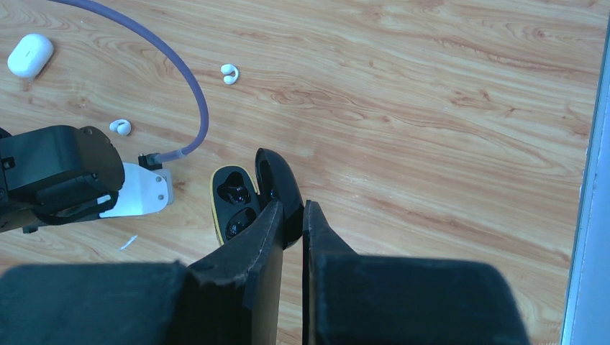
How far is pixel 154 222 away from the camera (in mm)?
407

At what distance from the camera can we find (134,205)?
1.048 feet

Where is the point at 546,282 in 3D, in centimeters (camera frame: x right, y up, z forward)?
(30.1, -13.8, 37.5)

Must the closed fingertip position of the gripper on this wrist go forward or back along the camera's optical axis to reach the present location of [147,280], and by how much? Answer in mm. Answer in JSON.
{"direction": "back", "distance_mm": 115}

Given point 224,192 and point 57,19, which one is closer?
point 224,192

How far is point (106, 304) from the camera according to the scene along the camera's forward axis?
0.032 meters

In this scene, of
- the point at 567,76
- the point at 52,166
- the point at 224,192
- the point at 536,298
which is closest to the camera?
the point at 224,192

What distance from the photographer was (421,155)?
409 millimetres

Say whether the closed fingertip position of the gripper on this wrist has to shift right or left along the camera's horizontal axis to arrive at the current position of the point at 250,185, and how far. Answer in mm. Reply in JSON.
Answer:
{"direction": "left", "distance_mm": 20}

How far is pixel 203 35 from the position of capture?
1.485 ft

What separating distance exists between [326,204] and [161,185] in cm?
19.9

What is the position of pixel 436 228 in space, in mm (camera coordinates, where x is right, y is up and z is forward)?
(172, -74, 391)

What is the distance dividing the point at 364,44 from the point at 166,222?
0.368 metres

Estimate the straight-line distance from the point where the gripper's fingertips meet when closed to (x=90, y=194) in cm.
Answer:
18.3

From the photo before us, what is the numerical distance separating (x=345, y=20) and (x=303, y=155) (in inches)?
8.30

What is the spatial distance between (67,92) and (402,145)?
485mm

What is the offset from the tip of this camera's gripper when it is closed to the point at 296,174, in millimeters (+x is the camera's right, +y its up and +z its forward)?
(-2, 13, 261)

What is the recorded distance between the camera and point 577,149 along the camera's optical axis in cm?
40.3

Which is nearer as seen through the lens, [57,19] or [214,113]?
[214,113]

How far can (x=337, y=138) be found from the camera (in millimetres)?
417

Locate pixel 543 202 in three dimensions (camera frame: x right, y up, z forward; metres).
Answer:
(0.310, -0.041, 0.392)

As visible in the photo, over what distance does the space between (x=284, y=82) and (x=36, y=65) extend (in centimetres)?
35.8

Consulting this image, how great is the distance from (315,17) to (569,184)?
41.0 cm

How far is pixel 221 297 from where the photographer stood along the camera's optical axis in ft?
0.162

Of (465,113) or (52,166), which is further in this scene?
(465,113)

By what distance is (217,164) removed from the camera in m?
0.417

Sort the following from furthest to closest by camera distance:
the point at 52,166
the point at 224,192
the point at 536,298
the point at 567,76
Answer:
the point at 567,76
the point at 536,298
the point at 52,166
the point at 224,192
